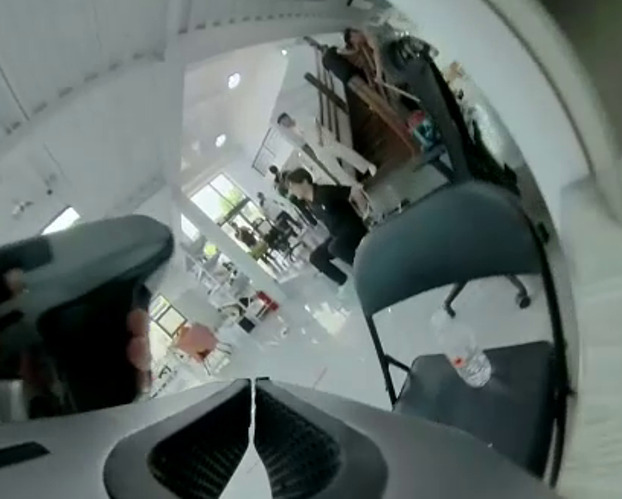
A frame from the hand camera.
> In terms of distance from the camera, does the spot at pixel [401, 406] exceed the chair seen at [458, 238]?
yep
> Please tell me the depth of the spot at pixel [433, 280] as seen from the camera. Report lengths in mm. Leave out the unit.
504
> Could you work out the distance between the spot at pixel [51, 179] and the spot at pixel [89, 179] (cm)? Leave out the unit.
48.4
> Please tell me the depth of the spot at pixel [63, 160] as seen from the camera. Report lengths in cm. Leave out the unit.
127.4
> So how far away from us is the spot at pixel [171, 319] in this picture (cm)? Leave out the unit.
382.0
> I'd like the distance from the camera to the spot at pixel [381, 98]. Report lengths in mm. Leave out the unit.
2965
